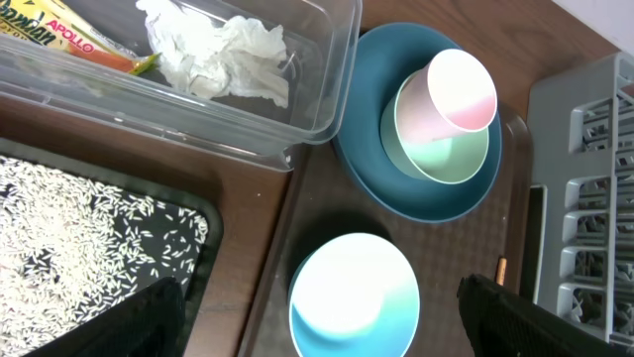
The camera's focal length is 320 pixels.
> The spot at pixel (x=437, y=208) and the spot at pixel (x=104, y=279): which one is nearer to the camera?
The spot at pixel (x=104, y=279)
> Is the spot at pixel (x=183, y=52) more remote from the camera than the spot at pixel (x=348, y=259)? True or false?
False
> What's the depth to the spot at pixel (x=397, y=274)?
Approximately 29.8 cm
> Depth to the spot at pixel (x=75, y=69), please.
Approximately 16.3 cm
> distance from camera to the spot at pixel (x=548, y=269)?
Approximately 36.0 cm
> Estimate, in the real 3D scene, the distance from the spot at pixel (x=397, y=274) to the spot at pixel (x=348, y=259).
Approximately 4.8 cm
